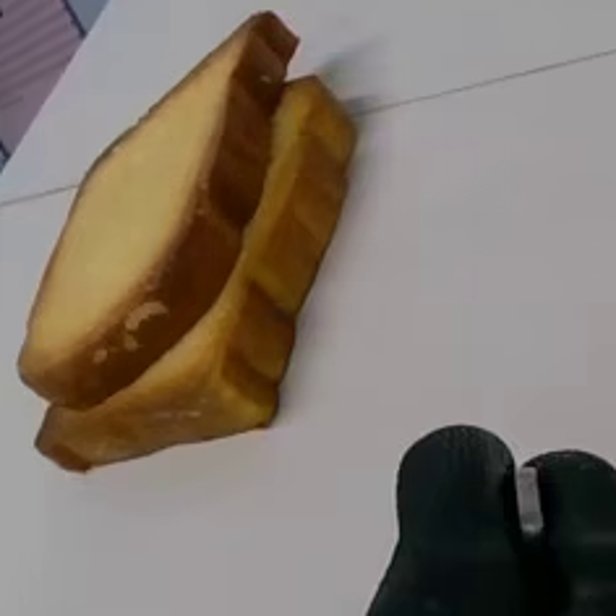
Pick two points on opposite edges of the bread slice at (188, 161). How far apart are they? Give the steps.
True size ≈ 15.0 cm
Opposite edges: (68, 403), (263, 13)
Size in the image = sqrt((263 - 68)^2 + (403 - 13)^2) = 436 px
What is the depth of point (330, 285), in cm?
30.5
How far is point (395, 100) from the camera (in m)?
0.339
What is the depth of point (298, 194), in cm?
31.1
